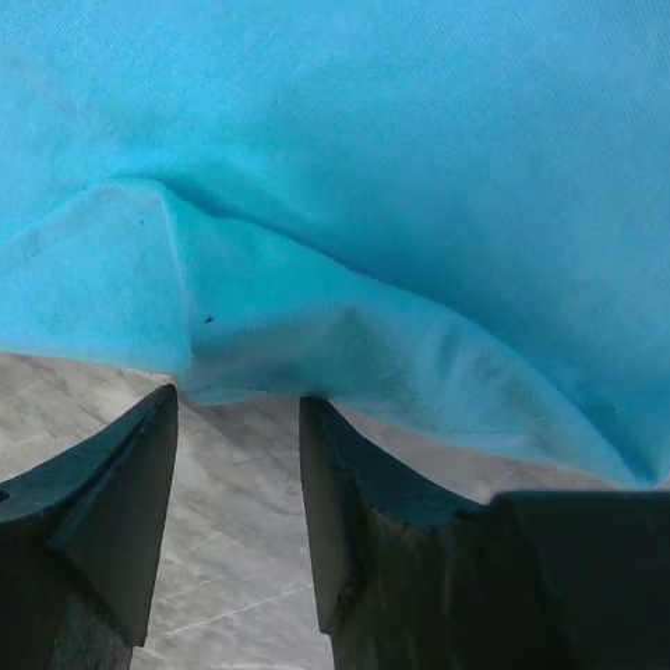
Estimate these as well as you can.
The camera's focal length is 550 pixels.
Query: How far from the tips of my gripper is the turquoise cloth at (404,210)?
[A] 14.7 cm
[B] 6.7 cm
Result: B
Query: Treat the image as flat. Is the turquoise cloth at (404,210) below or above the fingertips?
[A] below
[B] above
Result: B
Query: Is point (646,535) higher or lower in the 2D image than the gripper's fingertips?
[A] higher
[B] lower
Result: B
